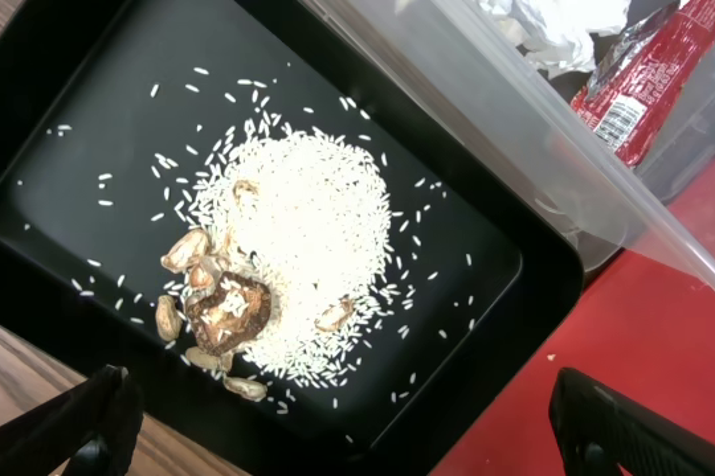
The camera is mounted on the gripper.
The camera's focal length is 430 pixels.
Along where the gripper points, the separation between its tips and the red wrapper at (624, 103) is 15.9 centimetres.
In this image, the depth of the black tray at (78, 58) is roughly 20.0 centimetres.
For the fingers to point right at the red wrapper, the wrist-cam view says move up.
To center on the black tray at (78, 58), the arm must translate left.
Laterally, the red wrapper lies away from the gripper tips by 14.5 centimetres to the right.
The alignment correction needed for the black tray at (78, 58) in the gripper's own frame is 12.5 centimetres to the left and 6.1 centimetres up.
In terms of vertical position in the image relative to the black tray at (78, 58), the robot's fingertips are further down.
